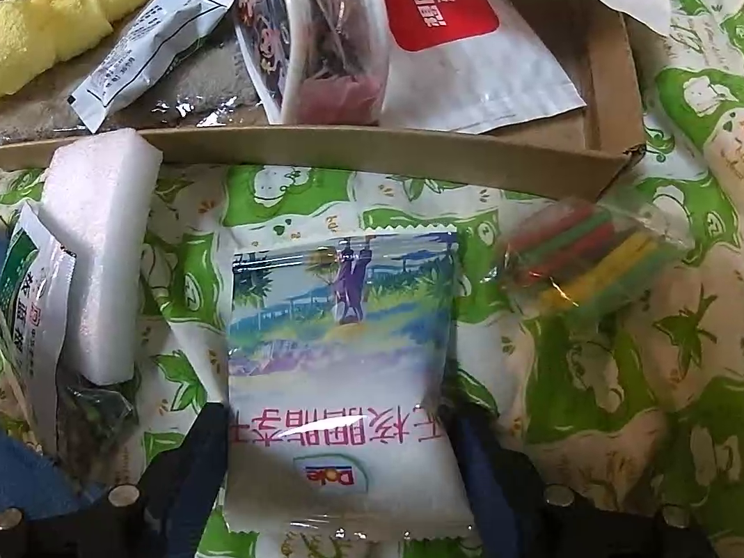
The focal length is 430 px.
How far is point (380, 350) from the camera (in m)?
0.11
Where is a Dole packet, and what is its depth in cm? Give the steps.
Location: (346, 372)
Opposite edges: (227, 388), (442, 380)
Span in the image = √((442 - 227)² + (388 - 380)²) = 215 px
Physical span ≈ 5.8 cm
Distance = focal length · physical span / span in the image = 430 · 5.8 / 215 = 11.6 cm
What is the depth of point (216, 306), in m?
0.13
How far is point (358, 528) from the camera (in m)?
0.10
